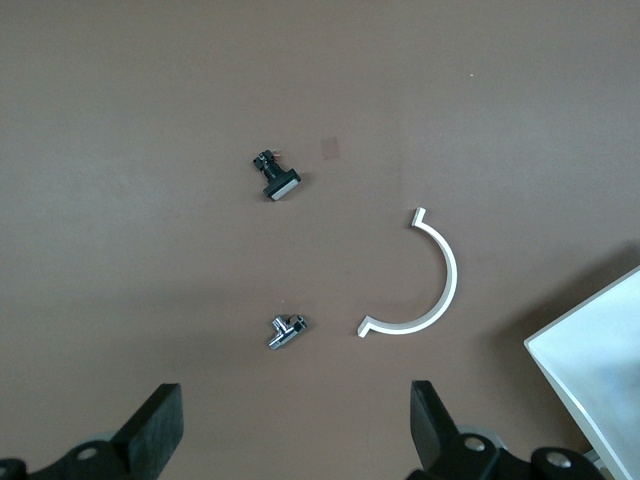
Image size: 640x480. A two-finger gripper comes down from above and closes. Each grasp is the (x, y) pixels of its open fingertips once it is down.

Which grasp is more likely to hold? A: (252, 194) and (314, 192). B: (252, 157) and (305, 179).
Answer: B

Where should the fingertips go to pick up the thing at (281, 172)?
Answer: [[255, 193], [299, 160]]

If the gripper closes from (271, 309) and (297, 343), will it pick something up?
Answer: Yes

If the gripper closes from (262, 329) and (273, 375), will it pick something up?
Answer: No

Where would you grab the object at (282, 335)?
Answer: [[271, 311], [295, 342]]

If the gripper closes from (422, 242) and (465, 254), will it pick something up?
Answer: No

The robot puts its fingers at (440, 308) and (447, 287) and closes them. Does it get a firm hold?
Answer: No

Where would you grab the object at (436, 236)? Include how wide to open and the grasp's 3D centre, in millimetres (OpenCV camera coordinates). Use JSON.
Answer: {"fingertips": [[434, 293], [454, 302]], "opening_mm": 31, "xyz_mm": [168, 75, 538]}

